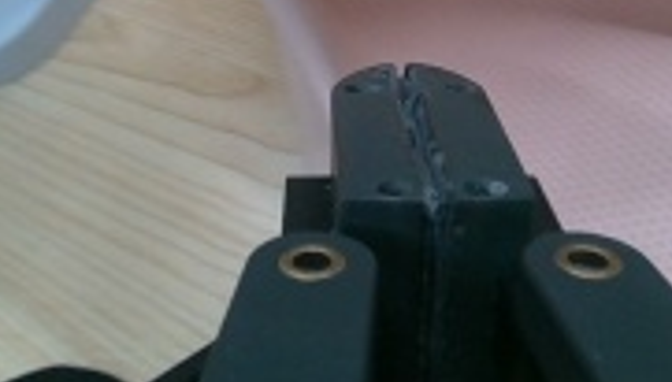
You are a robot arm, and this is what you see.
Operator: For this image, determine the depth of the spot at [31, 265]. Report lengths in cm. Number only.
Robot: 18.4
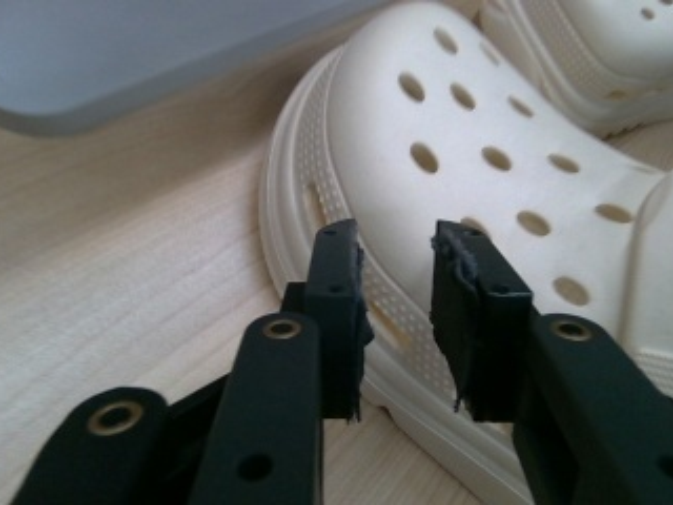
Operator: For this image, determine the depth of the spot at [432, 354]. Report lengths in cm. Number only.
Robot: 10.9
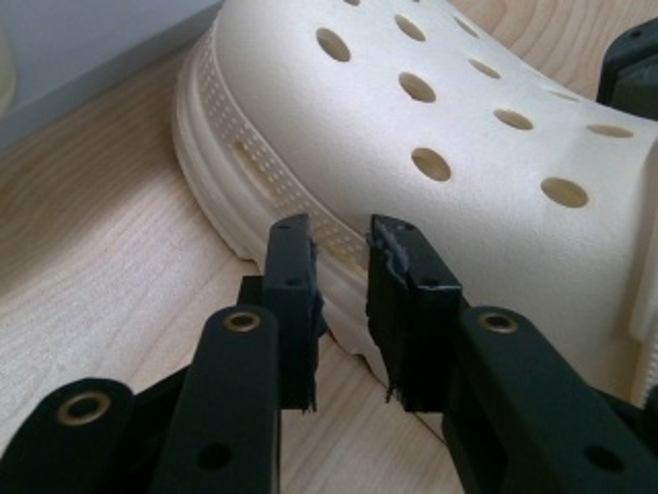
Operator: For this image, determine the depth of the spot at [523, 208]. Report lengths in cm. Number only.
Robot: 9.5
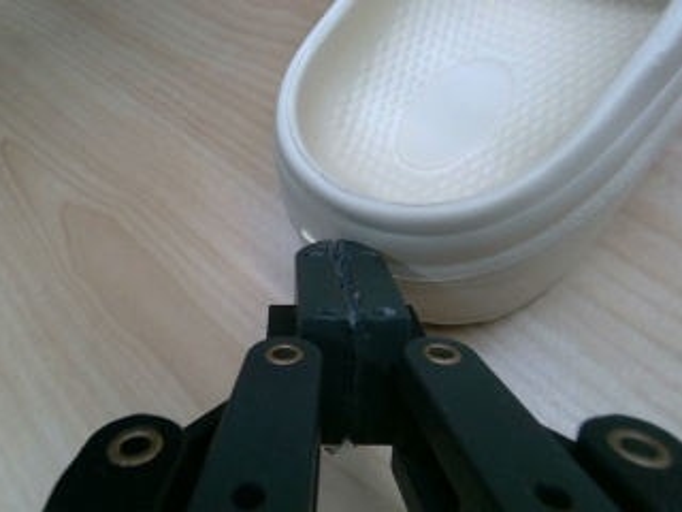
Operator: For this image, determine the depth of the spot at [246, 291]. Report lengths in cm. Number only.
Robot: 14.6
